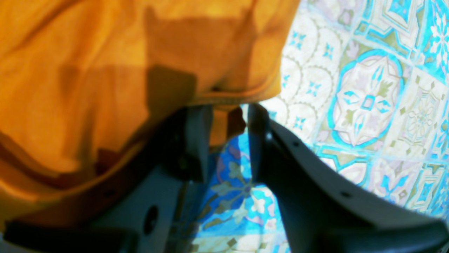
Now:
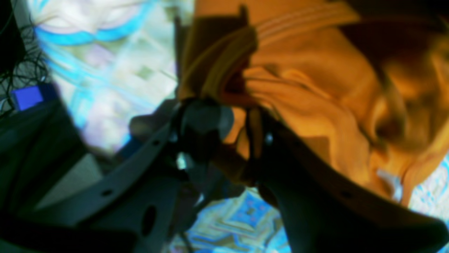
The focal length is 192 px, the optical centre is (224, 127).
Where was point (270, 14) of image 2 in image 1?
out of view
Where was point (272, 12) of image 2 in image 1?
out of view
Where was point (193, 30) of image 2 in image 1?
out of view
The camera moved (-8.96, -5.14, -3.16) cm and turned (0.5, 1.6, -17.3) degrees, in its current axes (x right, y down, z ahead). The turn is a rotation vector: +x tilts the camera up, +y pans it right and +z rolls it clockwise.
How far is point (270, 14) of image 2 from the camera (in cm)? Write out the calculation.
Match in image 1: out of view, so can't triangulate
Depth ≈ 10.1 cm
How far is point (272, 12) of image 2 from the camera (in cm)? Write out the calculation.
Match in image 1: out of view, so can't triangulate
Depth ≈ 10.1 cm
